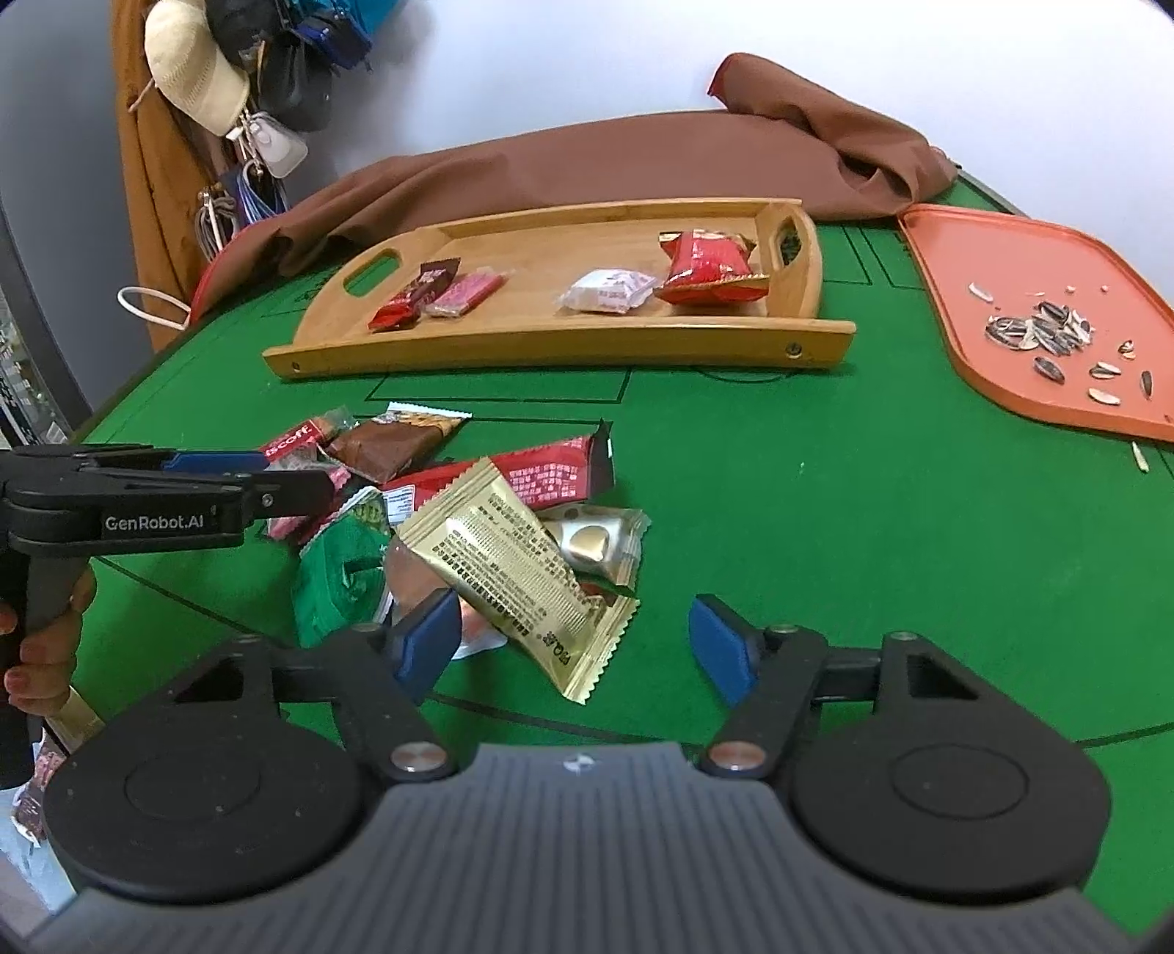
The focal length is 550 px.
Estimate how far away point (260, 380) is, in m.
0.376
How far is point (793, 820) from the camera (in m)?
0.047
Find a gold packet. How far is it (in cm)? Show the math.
Pixel: (475, 531)
Edges: (488, 619), (555, 547)
Apparent span = √((555 − 488)² + (619 − 547)²) = 98 px
Physical span ≈ 3.1 cm
Distance from the camera = focal length × physical span ÷ apparent span = 550 × 3.1 ÷ 98 = 17.4 cm
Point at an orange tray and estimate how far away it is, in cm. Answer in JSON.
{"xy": [1012, 256], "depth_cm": 33.8}
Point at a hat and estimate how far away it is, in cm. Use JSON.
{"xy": [193, 74], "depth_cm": 53.1}
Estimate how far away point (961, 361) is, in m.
0.235
